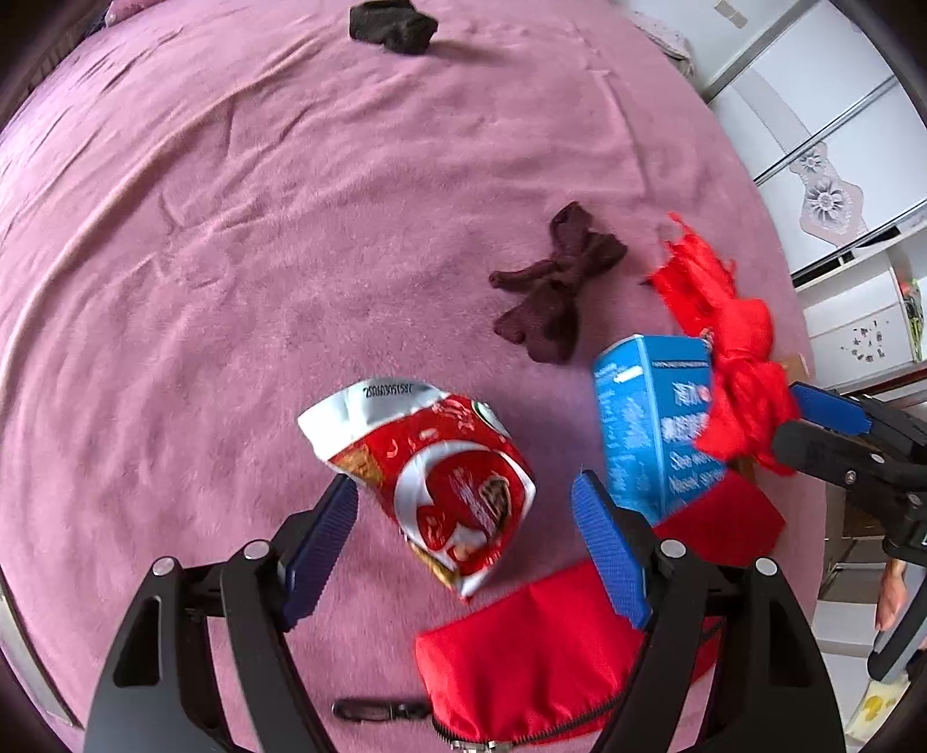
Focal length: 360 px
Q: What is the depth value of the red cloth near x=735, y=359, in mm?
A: About 136 millimetres
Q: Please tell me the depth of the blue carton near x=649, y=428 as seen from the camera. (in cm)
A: About 13.7 centimetres
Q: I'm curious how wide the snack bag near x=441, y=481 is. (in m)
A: About 0.055 metres
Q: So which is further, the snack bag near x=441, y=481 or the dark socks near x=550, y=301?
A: The dark socks
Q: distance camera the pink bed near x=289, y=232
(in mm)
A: About 154 millimetres
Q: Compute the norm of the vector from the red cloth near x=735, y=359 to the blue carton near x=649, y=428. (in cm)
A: About 6.1 centimetres
